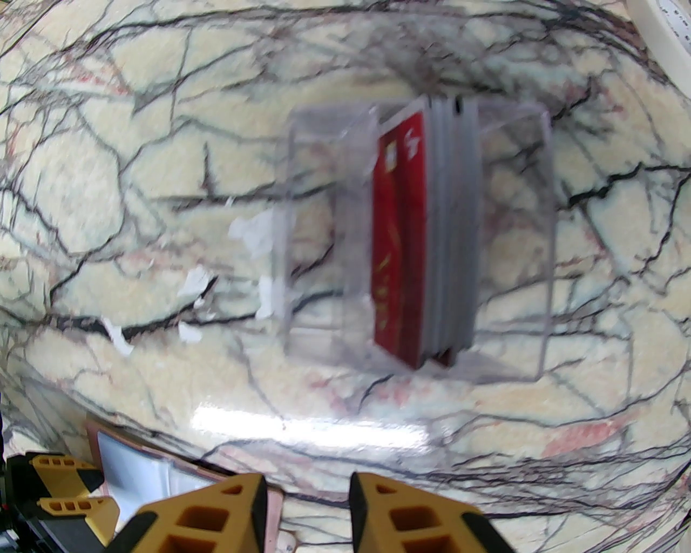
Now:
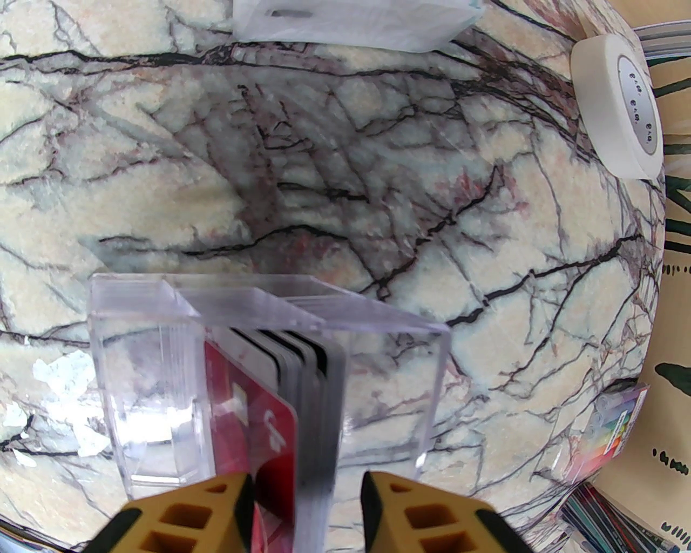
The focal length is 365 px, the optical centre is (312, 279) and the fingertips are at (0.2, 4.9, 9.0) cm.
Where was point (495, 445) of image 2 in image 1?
[642, 345]
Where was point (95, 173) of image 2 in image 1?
[303, 75]
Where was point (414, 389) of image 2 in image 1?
[565, 251]
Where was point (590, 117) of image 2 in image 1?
[655, 49]
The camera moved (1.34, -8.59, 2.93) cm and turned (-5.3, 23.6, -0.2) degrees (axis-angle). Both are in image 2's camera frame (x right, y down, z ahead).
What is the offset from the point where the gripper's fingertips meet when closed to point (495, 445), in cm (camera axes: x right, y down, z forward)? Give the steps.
Same point in image 1: (642, 345)
Lens distortion: too large to triangulate
Depth ≈ 19.9 cm
Right of the camera ≈ 12.3 cm
Down from the camera ≈ 11.1 cm
From the fingertips = (right, down, depth) - fingertips = (12.3, 11.1, 19.9) - (0.2, 4.9, 9.0) = (12.1, 6.2, 10.9) cm
Is that point where the fingertips would close? no
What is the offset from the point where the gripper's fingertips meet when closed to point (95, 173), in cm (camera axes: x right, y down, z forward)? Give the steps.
Same point in image 1: (303, 75)
Lens distortion: too large to triangulate
Depth ≈ 12.0 cm
Right of the camera ≈ -8.6 cm
Down from the camera ≈ -4.2 cm
From the fingertips = (right, down, depth) - fingertips = (-8.6, -4.2, 12.0) - (0.2, 4.9, 9.0) = (-8.8, -9.1, 3.0) cm
Is that point where the fingertips would close? no
